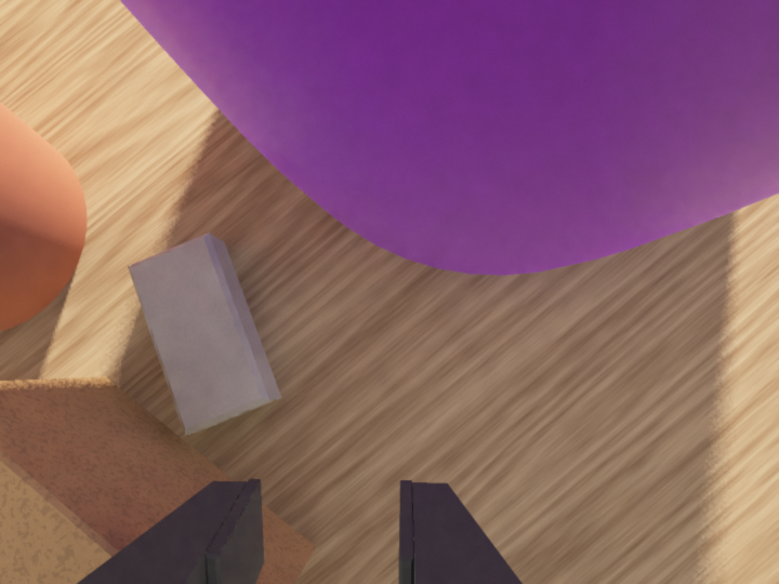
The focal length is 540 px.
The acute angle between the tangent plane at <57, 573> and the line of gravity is 90 deg.
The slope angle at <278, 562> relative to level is 90 deg.
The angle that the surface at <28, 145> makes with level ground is 82 deg.
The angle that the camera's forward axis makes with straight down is 8 deg.
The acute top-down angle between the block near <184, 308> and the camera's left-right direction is 68 deg.
